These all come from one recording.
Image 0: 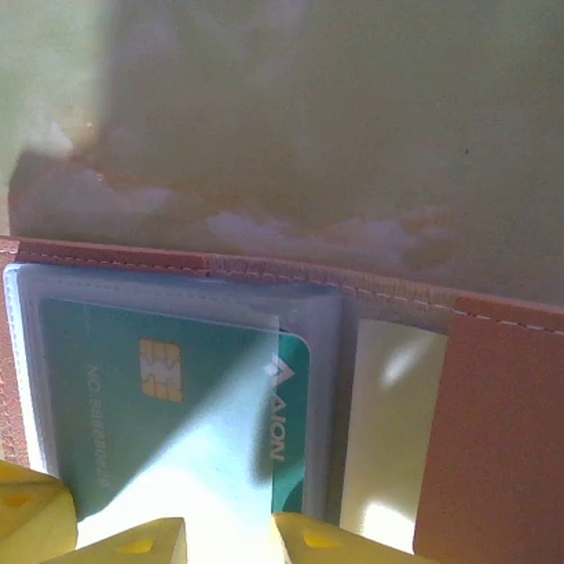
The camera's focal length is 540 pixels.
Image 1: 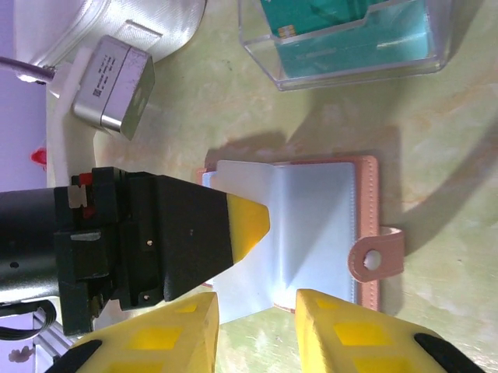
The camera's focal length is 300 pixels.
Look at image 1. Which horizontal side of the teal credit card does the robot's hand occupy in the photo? left
